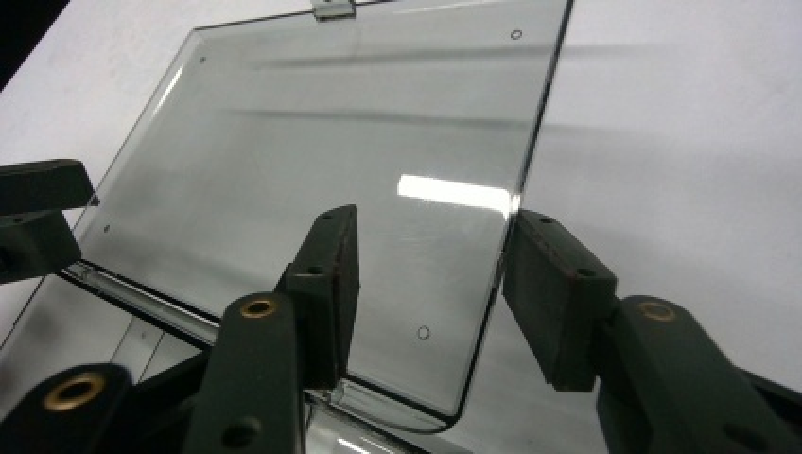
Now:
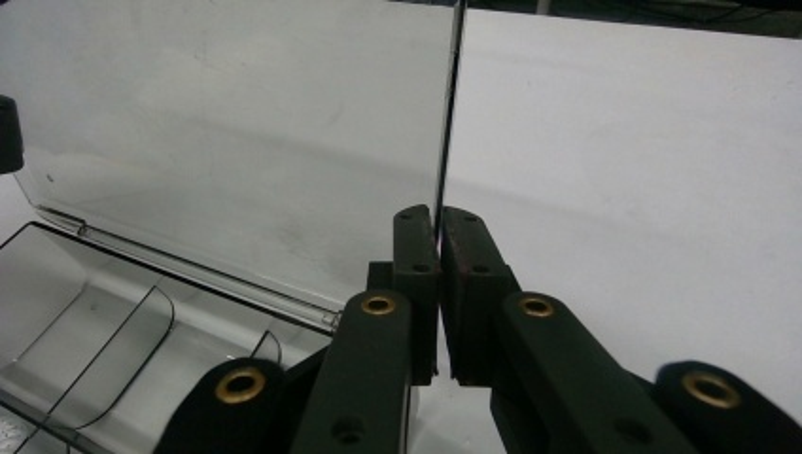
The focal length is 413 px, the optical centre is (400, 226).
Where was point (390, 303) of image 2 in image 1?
on the gripper
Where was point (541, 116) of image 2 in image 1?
out of view
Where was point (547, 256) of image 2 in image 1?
[667, 208]
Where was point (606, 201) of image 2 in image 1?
[773, 93]
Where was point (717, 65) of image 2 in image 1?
out of view
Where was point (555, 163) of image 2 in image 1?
[670, 47]
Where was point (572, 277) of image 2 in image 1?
[713, 238]
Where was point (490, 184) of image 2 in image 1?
[566, 105]
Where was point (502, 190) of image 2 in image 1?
[584, 110]
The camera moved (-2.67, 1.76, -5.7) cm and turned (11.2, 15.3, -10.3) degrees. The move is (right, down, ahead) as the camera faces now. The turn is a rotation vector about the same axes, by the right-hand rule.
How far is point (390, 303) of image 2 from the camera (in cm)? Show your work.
Match in image 1: it moves with the camera, so can't triangulate
Estimated depth ≈ 7.1 cm
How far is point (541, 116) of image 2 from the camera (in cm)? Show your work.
Match in image 1: out of view, so can't triangulate
Estimated depth ≈ 25.7 cm
